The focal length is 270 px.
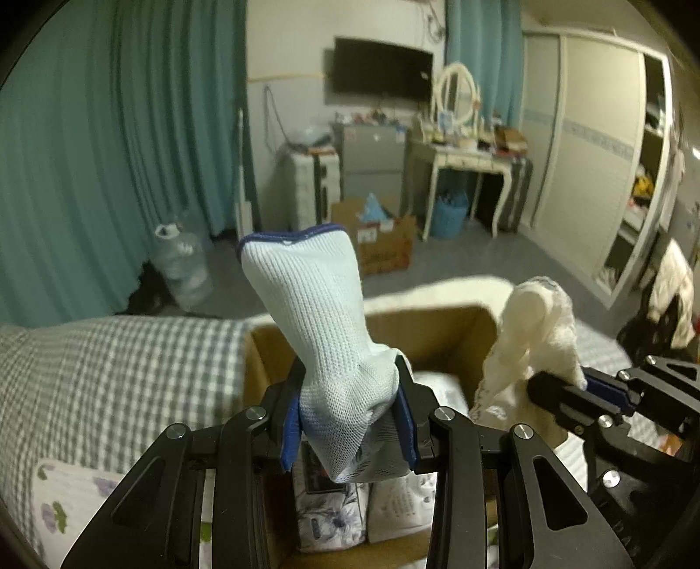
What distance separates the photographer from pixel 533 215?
1.911 meters

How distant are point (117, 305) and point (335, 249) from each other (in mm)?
1611

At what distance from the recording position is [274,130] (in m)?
1.471

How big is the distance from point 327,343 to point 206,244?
1.928 metres

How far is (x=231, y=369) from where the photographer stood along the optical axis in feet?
0.898

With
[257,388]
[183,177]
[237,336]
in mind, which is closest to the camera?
[257,388]

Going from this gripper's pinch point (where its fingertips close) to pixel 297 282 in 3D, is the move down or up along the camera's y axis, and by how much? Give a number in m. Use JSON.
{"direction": "up", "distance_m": 0.039}

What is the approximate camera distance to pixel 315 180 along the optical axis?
4.514 ft

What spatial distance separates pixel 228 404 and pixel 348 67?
1.858m

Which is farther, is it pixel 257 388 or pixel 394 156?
pixel 394 156

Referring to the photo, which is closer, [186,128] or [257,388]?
[257,388]

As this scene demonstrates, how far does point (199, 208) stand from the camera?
164.0 cm

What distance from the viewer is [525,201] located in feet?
6.018

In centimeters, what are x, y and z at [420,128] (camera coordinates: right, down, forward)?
(50.0, -114.7, 155.7)

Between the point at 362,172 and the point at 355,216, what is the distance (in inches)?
10.97

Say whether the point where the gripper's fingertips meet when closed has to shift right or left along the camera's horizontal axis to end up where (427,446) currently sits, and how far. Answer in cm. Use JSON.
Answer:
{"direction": "right", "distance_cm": 2.2}

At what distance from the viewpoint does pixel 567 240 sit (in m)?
1.595

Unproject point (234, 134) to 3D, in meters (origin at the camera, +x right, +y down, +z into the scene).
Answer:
(-0.747, -1.062, 1.446)

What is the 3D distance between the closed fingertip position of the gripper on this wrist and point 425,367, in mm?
182

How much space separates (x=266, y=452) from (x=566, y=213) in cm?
239.7

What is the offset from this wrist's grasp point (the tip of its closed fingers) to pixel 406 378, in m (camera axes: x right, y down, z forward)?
(0.020, -0.006, -0.043)

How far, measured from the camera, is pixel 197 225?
5.277 feet

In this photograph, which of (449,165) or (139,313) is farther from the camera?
(449,165)

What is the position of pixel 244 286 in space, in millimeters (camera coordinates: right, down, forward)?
(-584, -46, 1459)

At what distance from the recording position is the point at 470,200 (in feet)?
6.876

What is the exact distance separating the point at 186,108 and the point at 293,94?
0.720 m

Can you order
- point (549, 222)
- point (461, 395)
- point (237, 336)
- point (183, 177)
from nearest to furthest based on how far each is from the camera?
1. point (461, 395)
2. point (237, 336)
3. point (183, 177)
4. point (549, 222)
